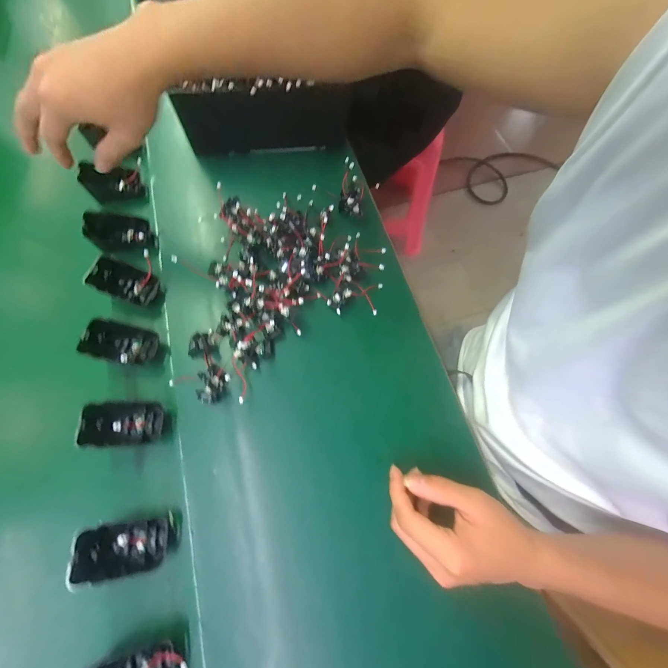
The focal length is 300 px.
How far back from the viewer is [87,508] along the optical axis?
2.196 ft

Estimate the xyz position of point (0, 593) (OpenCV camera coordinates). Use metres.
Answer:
(-0.565, 0.440, 0.504)

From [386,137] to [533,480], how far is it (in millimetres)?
870

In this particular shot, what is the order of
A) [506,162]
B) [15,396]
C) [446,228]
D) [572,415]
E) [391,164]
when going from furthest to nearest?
[506,162] > [446,228] > [391,164] > [15,396] > [572,415]

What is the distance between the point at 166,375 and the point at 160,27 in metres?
0.31

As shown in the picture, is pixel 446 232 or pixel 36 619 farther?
pixel 446 232

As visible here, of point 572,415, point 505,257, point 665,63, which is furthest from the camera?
point 505,257

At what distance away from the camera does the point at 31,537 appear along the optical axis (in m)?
0.57

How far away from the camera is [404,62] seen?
26.9 centimetres

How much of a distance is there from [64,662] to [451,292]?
4.468 feet

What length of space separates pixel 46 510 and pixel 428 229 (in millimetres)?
1460

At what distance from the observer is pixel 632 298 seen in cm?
20.3

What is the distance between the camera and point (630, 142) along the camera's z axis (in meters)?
0.17

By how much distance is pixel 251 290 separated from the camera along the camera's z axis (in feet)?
1.12

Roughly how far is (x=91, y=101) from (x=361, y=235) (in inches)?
11.34

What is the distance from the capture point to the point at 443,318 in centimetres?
117.7

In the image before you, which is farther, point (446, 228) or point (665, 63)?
point (446, 228)

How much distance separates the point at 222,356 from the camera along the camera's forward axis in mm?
341

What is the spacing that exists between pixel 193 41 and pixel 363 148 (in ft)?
2.50

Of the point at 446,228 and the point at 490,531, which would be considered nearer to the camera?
the point at 490,531

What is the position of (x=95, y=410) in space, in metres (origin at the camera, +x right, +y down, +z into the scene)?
(-0.230, 0.074, 0.286)

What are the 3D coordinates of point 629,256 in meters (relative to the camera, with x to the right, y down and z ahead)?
(0.193, -0.050, 0.194)

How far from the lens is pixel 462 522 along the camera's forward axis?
0.24 metres
